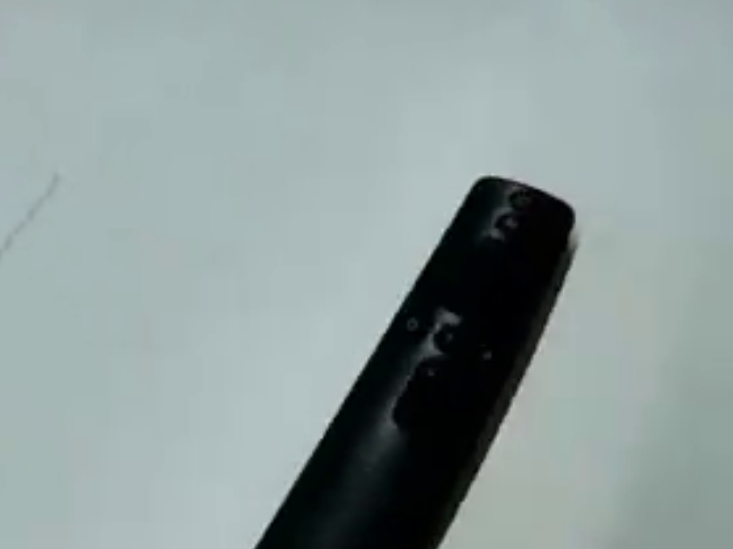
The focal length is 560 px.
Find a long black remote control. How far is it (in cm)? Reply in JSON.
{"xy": [355, 534], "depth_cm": 13.5}
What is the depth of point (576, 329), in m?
0.167
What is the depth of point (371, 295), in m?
0.181
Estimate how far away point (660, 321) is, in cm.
16.4
